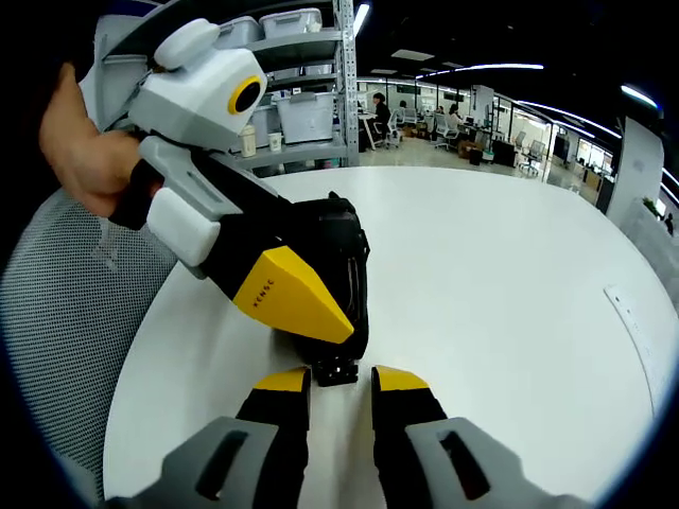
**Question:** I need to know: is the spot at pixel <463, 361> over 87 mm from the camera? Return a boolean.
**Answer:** true

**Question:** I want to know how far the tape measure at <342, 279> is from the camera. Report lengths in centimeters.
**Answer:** I'd estimate 10.4 cm.

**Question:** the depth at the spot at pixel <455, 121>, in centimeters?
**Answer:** The depth is 367.0 cm.

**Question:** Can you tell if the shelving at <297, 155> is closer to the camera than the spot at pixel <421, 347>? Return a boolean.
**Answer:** false

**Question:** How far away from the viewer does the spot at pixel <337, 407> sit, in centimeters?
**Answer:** Around 11.1 cm.

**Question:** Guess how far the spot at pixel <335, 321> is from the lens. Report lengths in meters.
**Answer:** 0.085 m from the camera.

